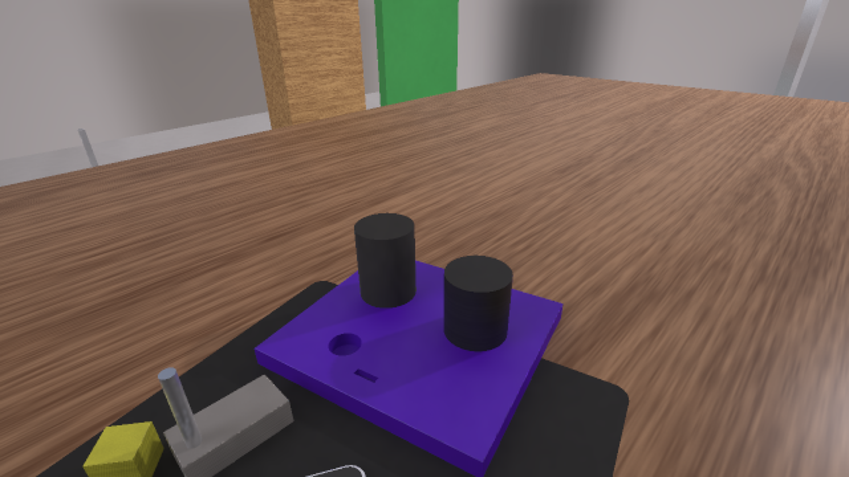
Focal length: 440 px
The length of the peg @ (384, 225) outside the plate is 6.7 cm.
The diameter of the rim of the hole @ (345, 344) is 2.6 cm.
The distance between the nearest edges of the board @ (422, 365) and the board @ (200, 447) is 1.7 cm.
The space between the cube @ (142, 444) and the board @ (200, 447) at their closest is 0.6 cm.
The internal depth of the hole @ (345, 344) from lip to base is 1.2 cm.
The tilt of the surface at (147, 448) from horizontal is 89°.
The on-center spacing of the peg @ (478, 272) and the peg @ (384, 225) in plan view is 9.2 cm.
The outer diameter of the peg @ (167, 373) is 0.9 cm.
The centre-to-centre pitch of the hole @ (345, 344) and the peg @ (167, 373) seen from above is 11.6 cm.
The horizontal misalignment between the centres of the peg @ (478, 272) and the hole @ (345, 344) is 10.3 cm.
